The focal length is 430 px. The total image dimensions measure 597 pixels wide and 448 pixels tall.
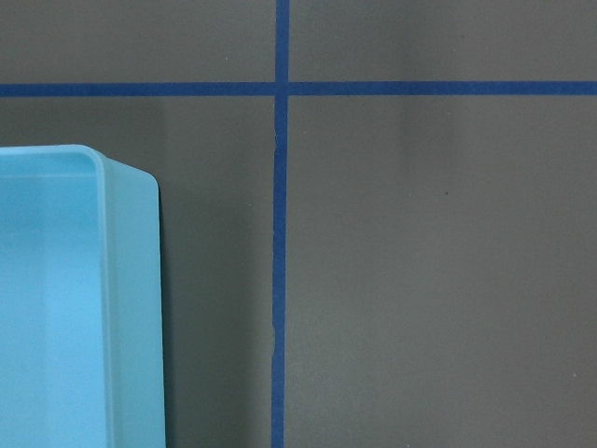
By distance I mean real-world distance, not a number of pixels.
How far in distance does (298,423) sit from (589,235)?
271 millimetres

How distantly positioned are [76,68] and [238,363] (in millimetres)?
268

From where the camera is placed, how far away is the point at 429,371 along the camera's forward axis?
1.118 feet

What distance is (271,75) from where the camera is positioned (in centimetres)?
33.4

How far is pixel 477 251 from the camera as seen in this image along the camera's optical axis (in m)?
0.334

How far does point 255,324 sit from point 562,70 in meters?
0.307

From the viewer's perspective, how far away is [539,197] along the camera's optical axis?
330mm

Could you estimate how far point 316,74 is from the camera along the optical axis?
33.2 centimetres

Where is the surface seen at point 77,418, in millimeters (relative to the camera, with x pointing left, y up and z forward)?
(181, -161, 351)

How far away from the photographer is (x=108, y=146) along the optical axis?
34.2cm

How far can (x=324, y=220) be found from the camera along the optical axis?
338 millimetres

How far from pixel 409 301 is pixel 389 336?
3.3 centimetres

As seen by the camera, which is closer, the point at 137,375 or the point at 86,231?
the point at 137,375

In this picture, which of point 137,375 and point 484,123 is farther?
point 484,123

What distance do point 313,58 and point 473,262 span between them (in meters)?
0.201

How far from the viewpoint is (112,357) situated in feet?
0.799

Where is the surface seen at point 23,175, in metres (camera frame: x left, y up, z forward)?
(0.219, 0.037, 0.342)

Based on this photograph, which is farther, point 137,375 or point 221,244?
point 221,244

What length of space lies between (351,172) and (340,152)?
0.018 m

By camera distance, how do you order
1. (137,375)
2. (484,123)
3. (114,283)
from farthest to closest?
(484,123)
(137,375)
(114,283)

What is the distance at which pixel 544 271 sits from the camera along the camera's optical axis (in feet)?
1.092

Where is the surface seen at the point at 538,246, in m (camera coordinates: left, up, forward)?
(-0.185, -0.019, 0.332)

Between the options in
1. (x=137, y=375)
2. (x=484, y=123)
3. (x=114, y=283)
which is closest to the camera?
(x=114, y=283)
